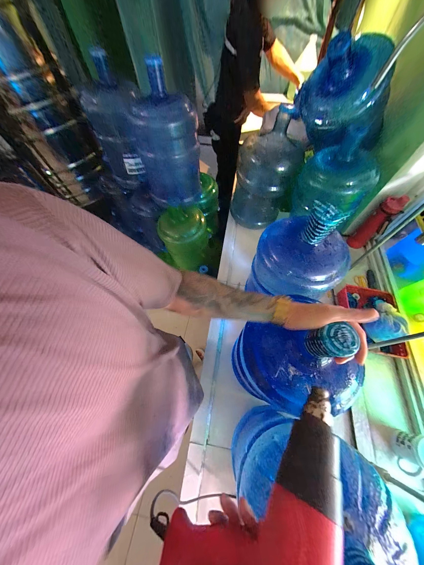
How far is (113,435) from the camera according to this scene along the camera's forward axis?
20.3 cm

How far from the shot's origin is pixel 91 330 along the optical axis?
6.95 inches

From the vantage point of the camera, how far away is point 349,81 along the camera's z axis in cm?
60.9

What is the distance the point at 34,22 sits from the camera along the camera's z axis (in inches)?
29.98

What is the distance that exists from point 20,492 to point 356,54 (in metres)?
1.098

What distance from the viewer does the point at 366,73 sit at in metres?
0.577

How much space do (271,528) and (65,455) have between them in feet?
0.710

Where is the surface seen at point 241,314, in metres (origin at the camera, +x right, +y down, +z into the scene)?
(0.056, 0.061, 0.354)

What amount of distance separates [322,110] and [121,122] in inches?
30.05

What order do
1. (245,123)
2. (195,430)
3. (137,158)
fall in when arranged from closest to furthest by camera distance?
(195,430), (137,158), (245,123)

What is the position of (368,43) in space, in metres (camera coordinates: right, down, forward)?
(0.476, -0.727, 0.560)

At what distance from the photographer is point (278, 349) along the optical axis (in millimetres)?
386

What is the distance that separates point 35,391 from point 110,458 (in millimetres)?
128

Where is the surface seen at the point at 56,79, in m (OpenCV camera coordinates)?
(-0.786, -1.029, 0.935)

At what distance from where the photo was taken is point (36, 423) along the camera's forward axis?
0.132 metres

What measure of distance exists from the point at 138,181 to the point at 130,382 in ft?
3.258

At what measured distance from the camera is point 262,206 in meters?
0.911

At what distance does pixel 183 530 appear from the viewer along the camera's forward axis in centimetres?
24.2

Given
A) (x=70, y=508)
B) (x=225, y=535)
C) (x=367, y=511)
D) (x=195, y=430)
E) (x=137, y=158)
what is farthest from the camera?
(x=137, y=158)

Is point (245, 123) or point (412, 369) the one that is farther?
point (245, 123)

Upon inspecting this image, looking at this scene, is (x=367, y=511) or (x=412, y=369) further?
(x=412, y=369)

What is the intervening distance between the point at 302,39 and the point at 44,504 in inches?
101.77

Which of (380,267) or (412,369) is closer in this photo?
(412,369)
